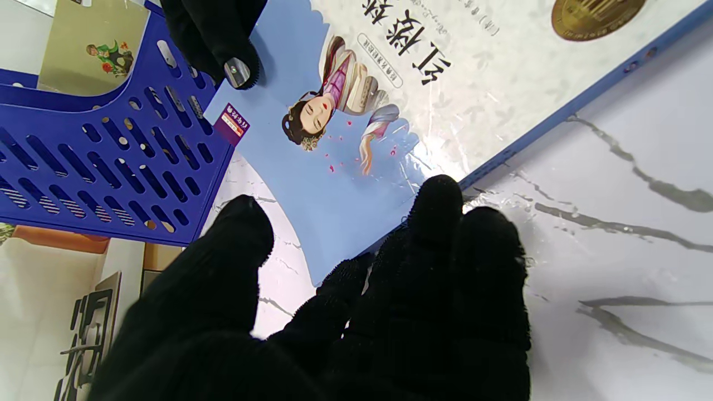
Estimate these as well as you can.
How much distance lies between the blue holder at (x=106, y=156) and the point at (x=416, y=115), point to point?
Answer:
33.9 cm
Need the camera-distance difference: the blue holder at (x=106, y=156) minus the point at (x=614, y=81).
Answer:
22.2 cm
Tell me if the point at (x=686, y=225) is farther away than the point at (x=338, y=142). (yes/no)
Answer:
no
